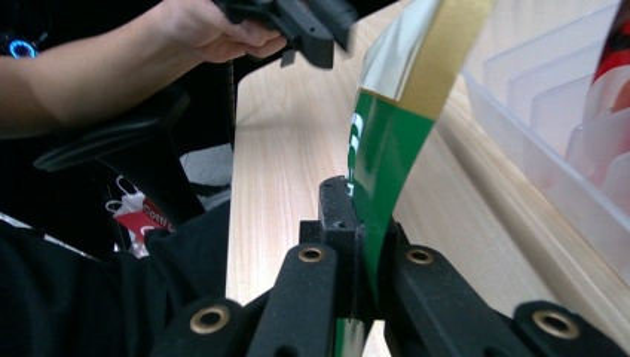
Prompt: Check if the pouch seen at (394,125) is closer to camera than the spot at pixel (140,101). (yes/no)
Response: yes

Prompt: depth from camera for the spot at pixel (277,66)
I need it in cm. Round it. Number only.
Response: 50

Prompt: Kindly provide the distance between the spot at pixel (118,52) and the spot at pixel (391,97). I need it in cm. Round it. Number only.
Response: 35

